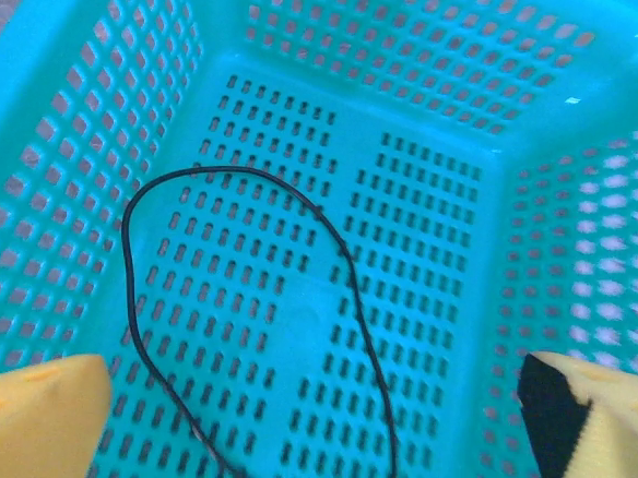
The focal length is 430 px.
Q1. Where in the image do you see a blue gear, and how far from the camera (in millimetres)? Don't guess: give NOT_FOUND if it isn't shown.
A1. NOT_FOUND

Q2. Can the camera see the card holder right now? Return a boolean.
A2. false

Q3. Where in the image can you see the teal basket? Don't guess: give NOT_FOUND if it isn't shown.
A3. column 400, row 20

